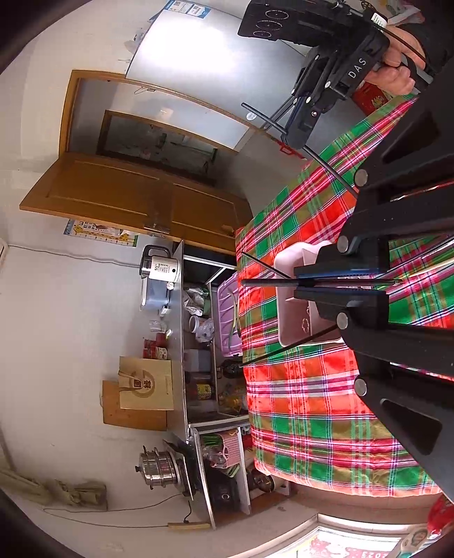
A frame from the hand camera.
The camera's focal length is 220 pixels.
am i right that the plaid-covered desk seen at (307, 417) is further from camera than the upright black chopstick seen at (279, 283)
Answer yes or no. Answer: yes
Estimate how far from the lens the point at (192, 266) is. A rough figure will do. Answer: Roughly 1.5m.
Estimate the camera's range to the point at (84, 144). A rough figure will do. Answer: Maybe 1.9m.
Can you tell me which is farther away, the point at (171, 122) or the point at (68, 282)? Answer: That's the point at (171, 122).
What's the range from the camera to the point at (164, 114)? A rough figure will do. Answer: 1.9m, roughly.
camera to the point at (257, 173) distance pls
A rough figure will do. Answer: Roughly 2.1m from the viewpoint.
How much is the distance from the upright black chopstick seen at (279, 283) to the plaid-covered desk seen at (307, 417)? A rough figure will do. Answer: Straight line: 0.4m.
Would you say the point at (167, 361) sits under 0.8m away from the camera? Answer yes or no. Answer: no
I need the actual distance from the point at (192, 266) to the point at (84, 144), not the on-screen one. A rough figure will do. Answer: Somewhere around 2.7m.
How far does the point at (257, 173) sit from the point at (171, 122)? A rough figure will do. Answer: Just about 1.4m.
